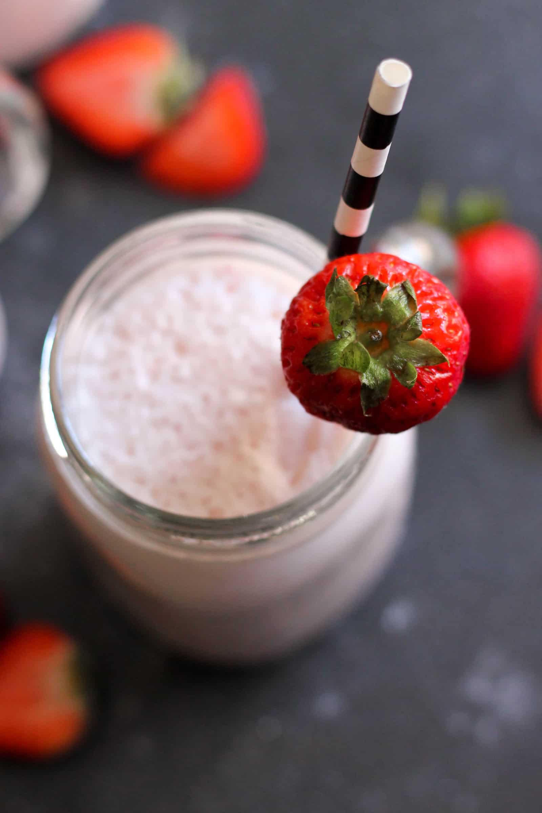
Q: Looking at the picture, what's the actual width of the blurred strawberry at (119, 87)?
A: 3.9 centimeters.
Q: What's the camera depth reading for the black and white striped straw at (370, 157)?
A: 27.1 centimeters.
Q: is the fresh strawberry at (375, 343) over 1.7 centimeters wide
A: Yep.
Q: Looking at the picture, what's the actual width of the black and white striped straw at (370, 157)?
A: 0.6 centimeters.
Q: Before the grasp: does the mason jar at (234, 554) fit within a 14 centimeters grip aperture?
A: Yep.
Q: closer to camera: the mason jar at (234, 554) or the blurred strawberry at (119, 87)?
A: The mason jar.
